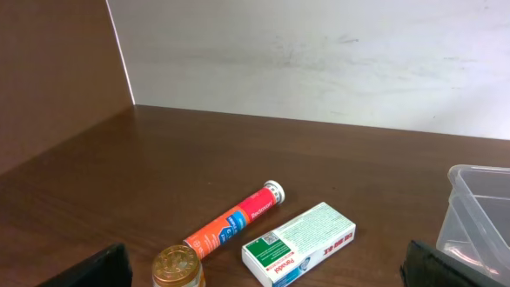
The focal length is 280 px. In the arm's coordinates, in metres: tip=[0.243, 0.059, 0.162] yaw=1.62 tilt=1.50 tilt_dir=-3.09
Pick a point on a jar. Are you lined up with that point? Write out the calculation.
Jar: at (177, 278)
Where the gripper would land if it went straight down: below the picture
Error right in the picture: about -0.075 m
Error up in the picture: about 0.083 m
Picture right, in the arm's axes = (cos(yaw), sin(yaw)) = (cos(1.62), sin(1.62)) = (-0.049, 0.999)
Picture up, in the arm's axes = (-sin(yaw), cos(yaw)) = (-0.999, -0.049)
Move = error right * picture right + error up * picture up = -0.075 * (-0.049, 0.999) + 0.083 * (-0.999, -0.049) = (-0.079, -0.079) m
Target = tip + move = (0.243, 0.059) + (-0.079, -0.079) = (0.164, -0.020) m
Distance to move = sqrt((-0.079)^2 + (-0.079)^2) = 0.112 m
Lined up (within 0.02 m)? 0.112 >= 0.02, so no
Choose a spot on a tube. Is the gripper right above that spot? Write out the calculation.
Tube: at (234, 221)
Where the gripper would land if it went straight down: below the picture
Error right in the picture: about -0.039 m
Error up in the picture: about 0.176 m
Picture right, in the arm's axes = (cos(yaw), sin(yaw)) = (cos(1.62), sin(1.62)) = (-0.049, 0.999)
Picture up, in the arm's axes = (-sin(yaw), cos(yaw)) = (-0.999, -0.049)
Move = error right * picture right + error up * picture up = -0.039 * (-0.049, 0.999) + 0.176 * (-0.999, -0.049) = (-0.174, -0.048) m
Target = tip + move = (0.243, 0.059) + (-0.174, -0.048) = (0.069, 0.011) m
Distance to move = sqrt((-0.174)^2 + (-0.048)^2) = 0.180 m
Lined up (within 0.02 m)? 0.180 >= 0.02, so no
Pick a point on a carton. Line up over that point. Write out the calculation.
Carton: at (300, 246)
Where the gripper would land if it went straight down: below the picture
Error right in the picture: about 0.032 m
Error up in the picture: about 0.136 m
Picture right, in the arm's axes = (cos(yaw), sin(yaw)) = (cos(1.62), sin(1.62)) = (-0.049, 0.999)
Picture up, in the arm's axes = (-sin(yaw), cos(yaw)) = (-0.999, -0.049)
Move = error right * picture right + error up * picture up = 0.032 * (-0.049, 0.999) + 0.136 * (-0.999, -0.049) = (-0.137, 0.025) m
Target = tip + move = (0.243, 0.059) + (-0.137, 0.025) = (0.106, 0.084) m
Distance to move = sqrt((-0.137)^2 + 0.025^2) = 0.139 m
Lined up to begin with (within 0.02 m)? 0.139 >= 0.02, so no
